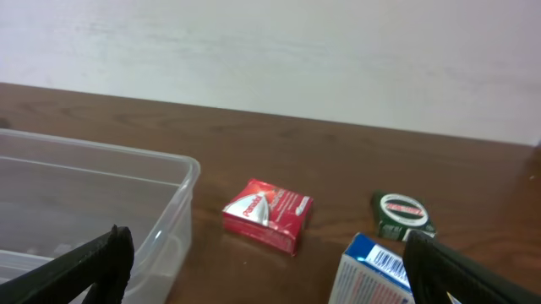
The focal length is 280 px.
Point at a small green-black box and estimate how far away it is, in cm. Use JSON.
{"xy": [404, 214], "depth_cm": 32.5}
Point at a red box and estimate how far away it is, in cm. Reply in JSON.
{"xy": [266, 214], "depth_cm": 29.8}
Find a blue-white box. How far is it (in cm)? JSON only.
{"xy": [377, 270], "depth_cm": 18.4}
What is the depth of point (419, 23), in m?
0.49
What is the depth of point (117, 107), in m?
0.57
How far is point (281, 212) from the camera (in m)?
0.30
